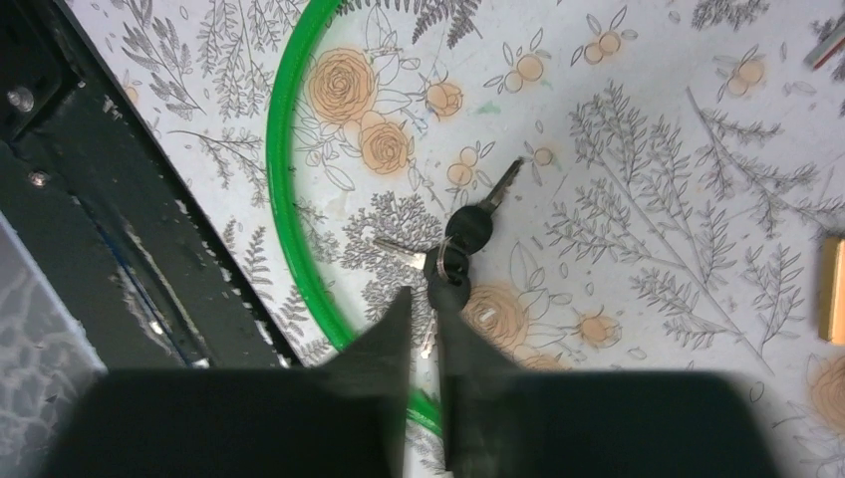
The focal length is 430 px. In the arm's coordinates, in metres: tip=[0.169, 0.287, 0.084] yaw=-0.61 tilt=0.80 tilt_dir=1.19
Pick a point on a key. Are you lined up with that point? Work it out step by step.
Key: at (470, 221)
Where the gripper would land, going straight down: (459, 266)
Gap right in the image ≈ 0.006 m
Gap up in the image ≈ 0.023 m
Image right, in the arm's axes = (cos(yaw), sin(yaw)) = (cos(-0.61), sin(-0.61)) = (0.820, -0.573)
Image up, in the arm's axes = (-sin(yaw), cos(yaw)) = (0.573, 0.820)
Move = gap right × image right + gap up × image up = 0.006 × (0.820, -0.573) + 0.023 × (0.573, 0.820) = (0.018, 0.015) m
New position = tip + move = (0.169, 0.287) + (0.018, 0.015) = (0.187, 0.302) m
Length of the move = √(0.018² + 0.015²) = 0.023 m
Lined up (within 0.02 m)? 0.023 ≥ 0.02, so no
